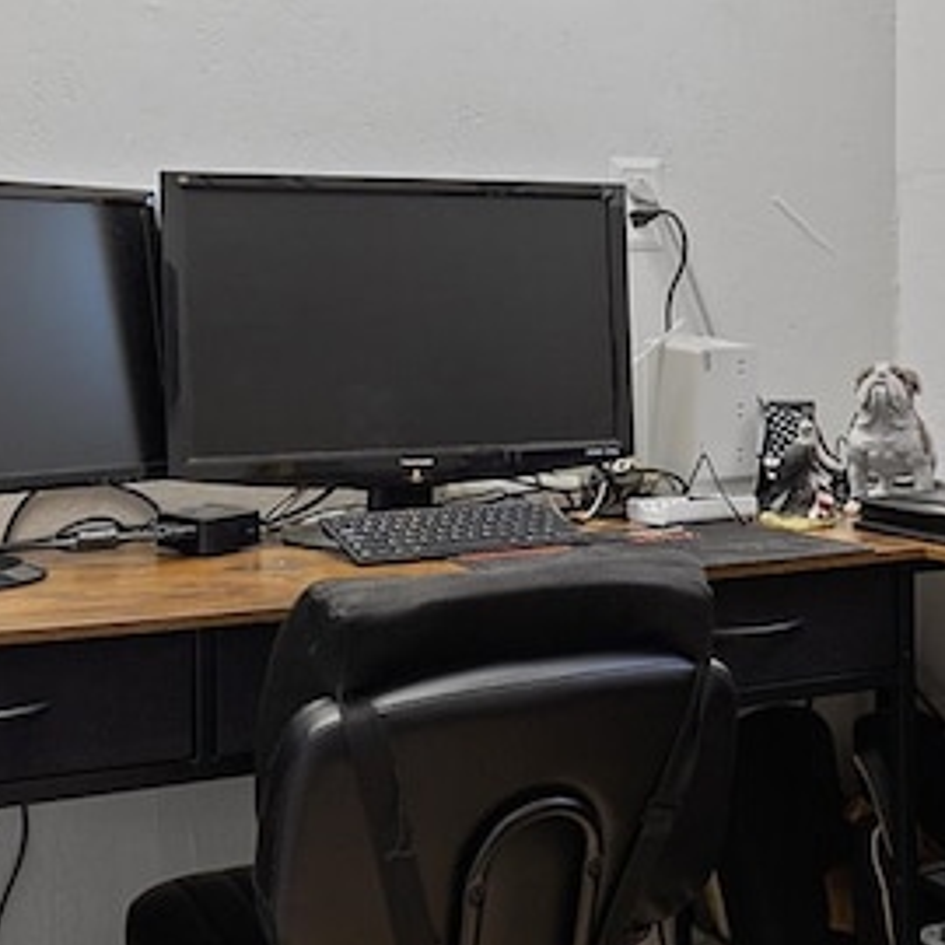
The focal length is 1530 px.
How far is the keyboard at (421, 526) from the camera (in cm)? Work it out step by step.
Edges: (302, 546), (568, 517)
True size ≈ 32.6 cm
Size in pixels = √((568 - 302)² + (546 - 517)²) = 268 px
Distance from the camera = focal length × true size / size in pixels = 1530 × 32.6 / 268 = 186.1 cm
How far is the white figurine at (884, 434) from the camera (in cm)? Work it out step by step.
Edges: (889, 364), (889, 496)
True size ≈ 18.8 cm
Size in pixels = 496 - 364 = 132 px
Distance from the camera = focal length × true size / size in pixels = 1530 × 18.8 / 132 = 217.9 cm
